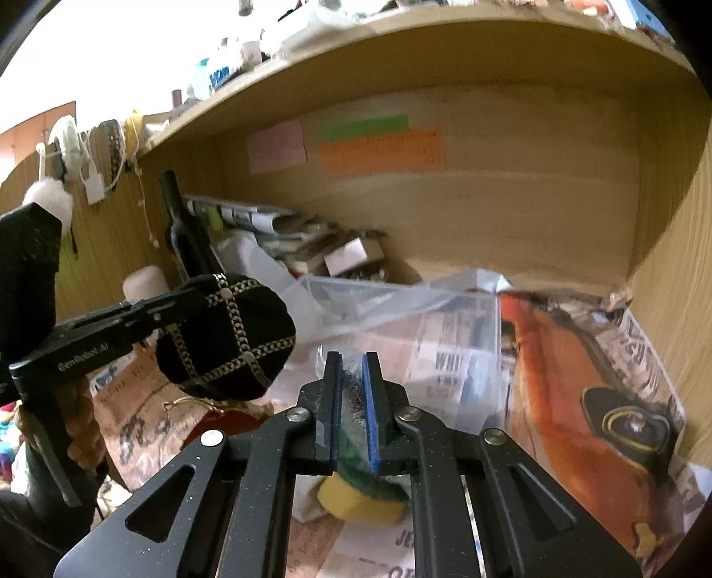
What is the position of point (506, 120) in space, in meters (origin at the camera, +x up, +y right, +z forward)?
(0.236, 0.213, 0.273)

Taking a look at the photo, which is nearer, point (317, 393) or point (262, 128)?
point (317, 393)

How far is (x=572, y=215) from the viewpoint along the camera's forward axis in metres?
0.287

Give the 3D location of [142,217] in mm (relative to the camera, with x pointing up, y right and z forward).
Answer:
(140, -382, 382)

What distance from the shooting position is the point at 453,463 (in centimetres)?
5.7

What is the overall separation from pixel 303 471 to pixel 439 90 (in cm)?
42.9

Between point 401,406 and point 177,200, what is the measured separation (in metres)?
0.424

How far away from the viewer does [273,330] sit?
192 millimetres

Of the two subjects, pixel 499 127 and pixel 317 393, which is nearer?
pixel 317 393

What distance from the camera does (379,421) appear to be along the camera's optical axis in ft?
0.252

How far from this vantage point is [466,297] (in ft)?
0.956

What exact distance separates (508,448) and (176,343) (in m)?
0.191

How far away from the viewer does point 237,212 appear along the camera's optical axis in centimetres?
40.1

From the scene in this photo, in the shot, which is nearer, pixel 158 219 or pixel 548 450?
pixel 548 450

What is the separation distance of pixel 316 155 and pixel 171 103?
0.277 metres

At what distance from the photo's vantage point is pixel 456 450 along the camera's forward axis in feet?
0.218

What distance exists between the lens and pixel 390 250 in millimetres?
466

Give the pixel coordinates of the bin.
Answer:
[445,311]
